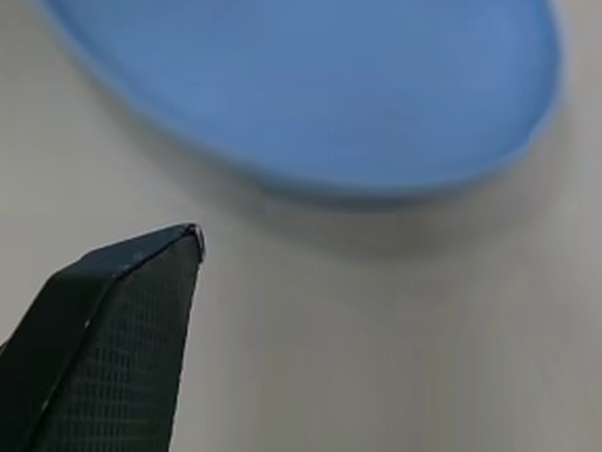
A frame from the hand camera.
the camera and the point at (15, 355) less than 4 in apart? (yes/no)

yes

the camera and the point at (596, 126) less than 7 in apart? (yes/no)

no

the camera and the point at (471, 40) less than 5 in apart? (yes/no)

no

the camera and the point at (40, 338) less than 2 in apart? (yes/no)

no

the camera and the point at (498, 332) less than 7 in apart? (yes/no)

no

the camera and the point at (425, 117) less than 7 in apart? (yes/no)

no

